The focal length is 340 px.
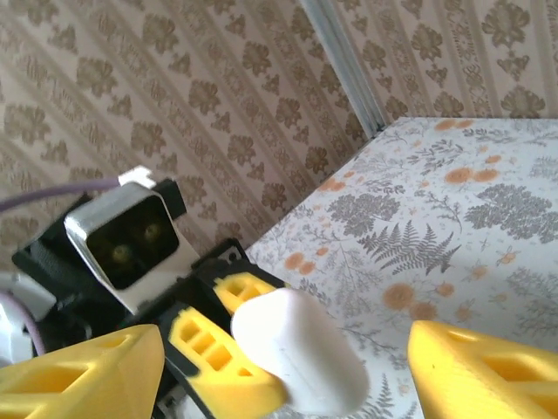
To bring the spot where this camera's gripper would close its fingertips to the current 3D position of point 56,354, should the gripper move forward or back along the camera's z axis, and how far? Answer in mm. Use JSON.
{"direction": "back", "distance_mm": 20}

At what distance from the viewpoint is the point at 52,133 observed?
1.946 feet

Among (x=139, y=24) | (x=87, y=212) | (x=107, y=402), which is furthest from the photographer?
(x=139, y=24)

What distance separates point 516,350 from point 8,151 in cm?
72.7

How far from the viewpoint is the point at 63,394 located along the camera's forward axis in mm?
59

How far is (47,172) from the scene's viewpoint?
1.977 ft

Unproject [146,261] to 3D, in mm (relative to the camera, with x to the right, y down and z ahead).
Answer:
(-71, 27, 177)

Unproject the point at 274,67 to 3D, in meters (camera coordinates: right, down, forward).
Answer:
(-0.016, -0.310, 0.745)

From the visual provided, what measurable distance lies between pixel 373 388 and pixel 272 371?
27.8cm

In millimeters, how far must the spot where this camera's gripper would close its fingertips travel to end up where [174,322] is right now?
96

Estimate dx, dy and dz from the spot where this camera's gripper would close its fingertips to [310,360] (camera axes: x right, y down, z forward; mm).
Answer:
(10, 20, 32)

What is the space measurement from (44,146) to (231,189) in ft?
1.174

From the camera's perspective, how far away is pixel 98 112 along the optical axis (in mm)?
617

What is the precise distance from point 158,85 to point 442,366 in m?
0.693

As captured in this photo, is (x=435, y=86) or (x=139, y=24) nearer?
(x=139, y=24)

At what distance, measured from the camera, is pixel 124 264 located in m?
0.169

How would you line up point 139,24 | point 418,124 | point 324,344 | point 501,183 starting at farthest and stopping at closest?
point 418,124, point 139,24, point 501,183, point 324,344

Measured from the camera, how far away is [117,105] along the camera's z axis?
0.629m

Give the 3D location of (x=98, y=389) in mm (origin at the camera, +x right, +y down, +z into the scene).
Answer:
(-34, 34, 63)

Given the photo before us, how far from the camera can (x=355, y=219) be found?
23.72 inches

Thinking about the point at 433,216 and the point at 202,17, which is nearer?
the point at 433,216

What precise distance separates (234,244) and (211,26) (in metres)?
0.593

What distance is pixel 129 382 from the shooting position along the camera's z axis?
7.5 cm

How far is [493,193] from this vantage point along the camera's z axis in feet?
1.564

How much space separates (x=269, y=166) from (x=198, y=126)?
0.186 meters

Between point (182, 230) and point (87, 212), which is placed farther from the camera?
point (182, 230)

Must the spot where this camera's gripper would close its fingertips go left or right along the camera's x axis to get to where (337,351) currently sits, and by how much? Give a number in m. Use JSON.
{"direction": "right", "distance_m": 0.020}
